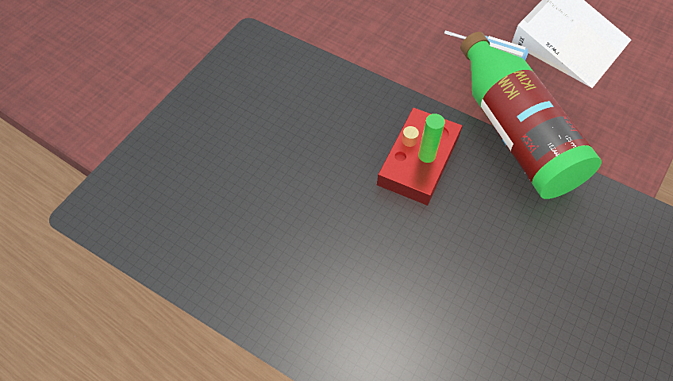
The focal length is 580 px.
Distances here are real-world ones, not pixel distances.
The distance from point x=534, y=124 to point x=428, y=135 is 10.7 centimeters.
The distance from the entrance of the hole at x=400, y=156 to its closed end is 0.5 centimeters.
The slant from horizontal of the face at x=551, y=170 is 52°.
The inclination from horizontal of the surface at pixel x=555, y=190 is 90°.
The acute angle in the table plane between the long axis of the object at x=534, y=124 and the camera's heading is 22°.
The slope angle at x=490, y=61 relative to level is 37°.
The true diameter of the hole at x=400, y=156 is 1.2 centimeters.
